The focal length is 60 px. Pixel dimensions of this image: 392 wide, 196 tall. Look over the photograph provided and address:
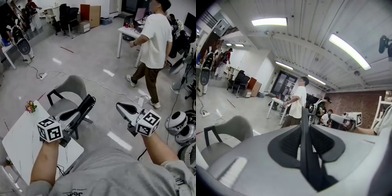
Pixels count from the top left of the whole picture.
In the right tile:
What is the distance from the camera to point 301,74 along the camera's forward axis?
401.9cm

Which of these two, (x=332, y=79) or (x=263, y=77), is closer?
(x=332, y=79)

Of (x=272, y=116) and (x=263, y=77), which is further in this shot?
(x=263, y=77)

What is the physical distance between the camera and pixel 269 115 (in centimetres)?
221.8

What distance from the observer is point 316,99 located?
4522 millimetres

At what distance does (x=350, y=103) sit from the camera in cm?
197.5

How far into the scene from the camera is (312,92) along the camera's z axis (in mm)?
4550

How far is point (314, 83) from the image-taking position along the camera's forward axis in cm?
431.9

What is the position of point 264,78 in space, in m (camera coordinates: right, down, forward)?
(-2.045, -1.322, 3.687)

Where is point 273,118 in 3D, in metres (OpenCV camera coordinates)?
(-0.796, 0.781, 2.179)

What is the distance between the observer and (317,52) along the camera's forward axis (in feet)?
5.551

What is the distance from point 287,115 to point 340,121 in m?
2.902

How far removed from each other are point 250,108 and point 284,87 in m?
3.151

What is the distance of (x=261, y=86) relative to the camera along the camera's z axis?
149.48 inches

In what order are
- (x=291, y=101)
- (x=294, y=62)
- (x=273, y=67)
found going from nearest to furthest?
(x=291, y=101) → (x=294, y=62) → (x=273, y=67)

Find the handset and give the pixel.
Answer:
(307, 161)

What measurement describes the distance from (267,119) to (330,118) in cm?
211.9

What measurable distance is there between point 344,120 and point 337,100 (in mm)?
3772
